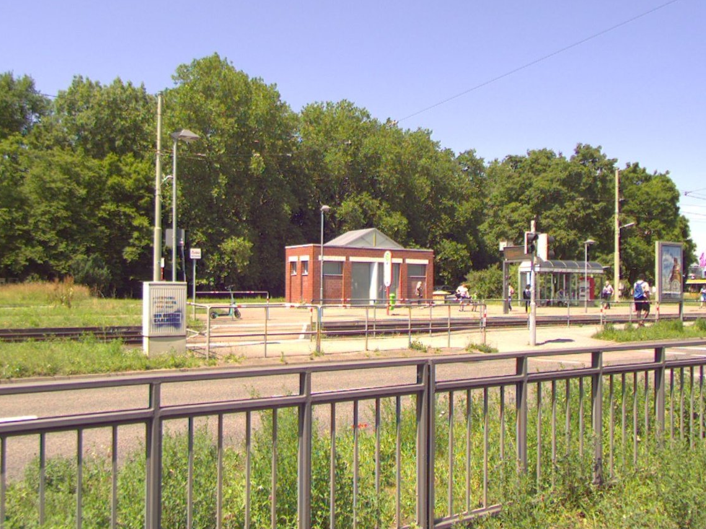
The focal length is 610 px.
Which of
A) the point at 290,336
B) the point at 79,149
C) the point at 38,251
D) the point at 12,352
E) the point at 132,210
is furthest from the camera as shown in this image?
the point at 79,149

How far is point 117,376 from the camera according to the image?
10013mm

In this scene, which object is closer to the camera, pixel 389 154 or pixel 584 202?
pixel 584 202

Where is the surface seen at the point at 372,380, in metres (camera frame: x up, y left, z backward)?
(-1.81, -0.30, -9.92)

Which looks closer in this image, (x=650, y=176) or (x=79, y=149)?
(x=79, y=149)

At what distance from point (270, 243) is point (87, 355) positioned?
50346 millimetres

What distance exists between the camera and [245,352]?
12.2 m

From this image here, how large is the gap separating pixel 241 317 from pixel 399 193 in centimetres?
5310

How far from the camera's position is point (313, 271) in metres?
32.6

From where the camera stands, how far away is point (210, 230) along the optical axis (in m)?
53.4

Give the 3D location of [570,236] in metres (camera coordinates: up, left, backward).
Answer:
(2.58, -21.19, -61.92)

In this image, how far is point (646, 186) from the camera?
6836 centimetres

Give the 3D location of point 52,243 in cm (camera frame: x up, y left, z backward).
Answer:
(157, 2316, -4531)

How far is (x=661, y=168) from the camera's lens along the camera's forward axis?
7829cm

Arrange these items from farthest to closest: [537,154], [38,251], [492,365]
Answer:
[537,154], [38,251], [492,365]

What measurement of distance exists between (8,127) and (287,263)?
4469 cm

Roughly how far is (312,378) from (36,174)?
44936mm

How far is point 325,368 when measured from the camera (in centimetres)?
1125

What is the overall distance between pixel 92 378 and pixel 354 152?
63545 mm

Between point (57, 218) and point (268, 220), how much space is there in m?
19.2

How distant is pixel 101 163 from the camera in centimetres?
5065

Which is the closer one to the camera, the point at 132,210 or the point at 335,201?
the point at 132,210

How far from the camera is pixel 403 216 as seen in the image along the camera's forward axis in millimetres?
69232
